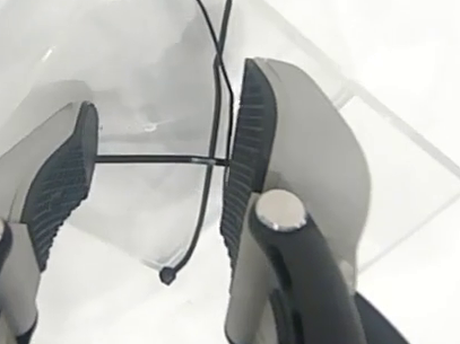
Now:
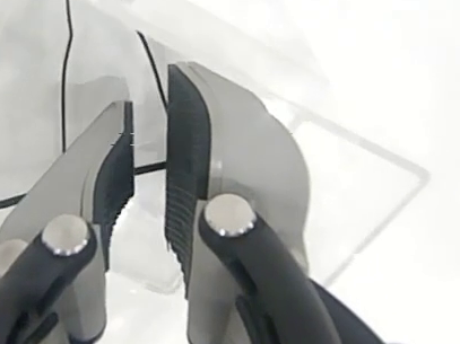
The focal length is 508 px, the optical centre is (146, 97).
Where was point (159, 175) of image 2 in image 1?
[178, 140]
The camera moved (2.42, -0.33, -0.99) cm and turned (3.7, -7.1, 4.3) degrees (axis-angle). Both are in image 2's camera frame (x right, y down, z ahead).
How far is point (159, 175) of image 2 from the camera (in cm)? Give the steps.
In image 1: (178, 140)
Lens distortion: small
With the camera's turn undone = (178, 140) rotated by (-3.7, 7.1, -4.3) degrees = (247, 169)
Disparity in x = 247 − 159 = 88 px
Pixels from centre = 247 − 146 = 101 px
Depth = (focal length × move right − pixels from centre × move ahead) ÷ disparity = (508 × 2.42 − 101 × (-0.99)) ÷ 88 = (1229.36 − (-99.99)) ÷ 88 = 1329.35 ÷ 88 = 15.1 cm
